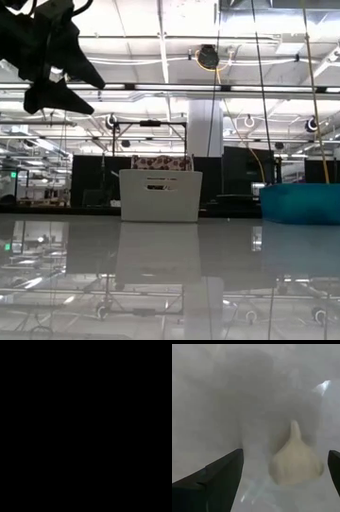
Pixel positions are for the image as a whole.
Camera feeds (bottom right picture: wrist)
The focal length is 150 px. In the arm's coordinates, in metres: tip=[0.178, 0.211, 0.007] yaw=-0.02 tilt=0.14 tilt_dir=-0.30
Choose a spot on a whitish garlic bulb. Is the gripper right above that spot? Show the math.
Whitish garlic bulb: pixel (295, 461)
Where the gripper would land: (287, 454)
Error right in the picture ≈ 0.002 m
Error up in the picture ≈ 0.004 m
Picture right, in the arm's axes = (cos(yaw), sin(yaw)) = (cos(-0.02), sin(-0.02)) = (1.000, -0.020)
Picture up, in the arm's axes = (-sin(yaw), cos(yaw)) = (0.020, 1.000)
Move = error right * picture right + error up * picture up = 0.002 * (1.000, -0.020) + 0.004 * (0.020, 1.000) = (0.002, 0.004) m
Target = tip + move = (0.178, 0.211) + (0.002, 0.004) = (0.180, 0.215) m
Length of the move = sqrt(0.002^2 + 0.004^2) = 0.004 m
Lined up (within 0.02 m)? 0.004 < 0.02, so yes
